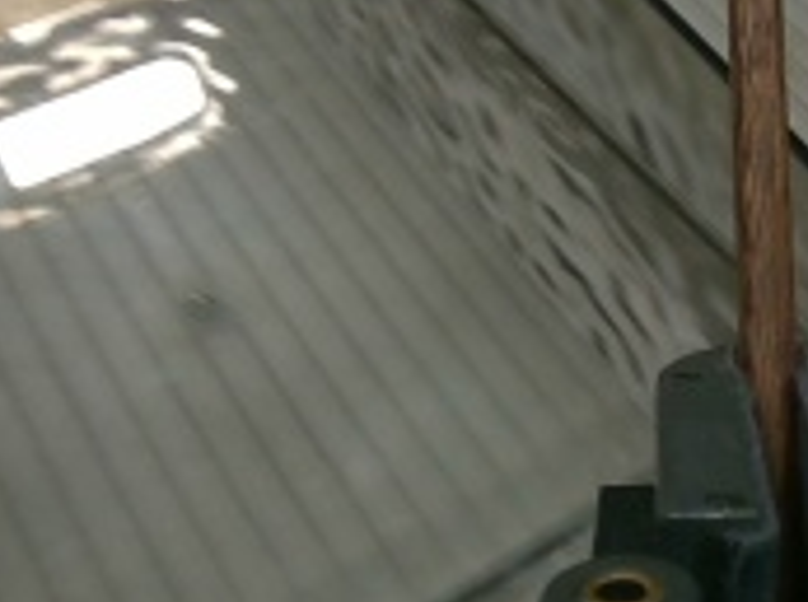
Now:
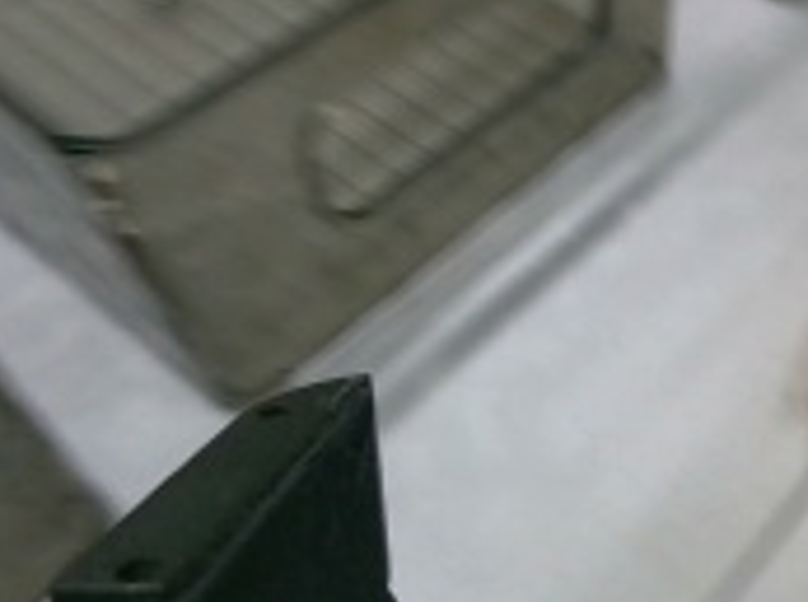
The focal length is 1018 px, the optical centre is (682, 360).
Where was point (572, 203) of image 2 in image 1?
out of view
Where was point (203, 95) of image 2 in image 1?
out of view
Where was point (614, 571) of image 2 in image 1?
out of view
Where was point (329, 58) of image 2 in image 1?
out of view
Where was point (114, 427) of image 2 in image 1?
hidden
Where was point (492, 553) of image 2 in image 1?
out of view
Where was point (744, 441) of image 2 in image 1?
out of view
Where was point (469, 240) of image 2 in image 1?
out of view
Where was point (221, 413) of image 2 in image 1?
out of view
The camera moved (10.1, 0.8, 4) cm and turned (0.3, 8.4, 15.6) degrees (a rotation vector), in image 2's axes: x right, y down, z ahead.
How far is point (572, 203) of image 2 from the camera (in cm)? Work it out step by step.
In image 1: out of view, so can't triangulate
Depth ≈ 25.4 cm
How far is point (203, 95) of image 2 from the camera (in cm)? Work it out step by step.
In image 1: out of view, so can't triangulate
Depth ≈ 15.9 cm
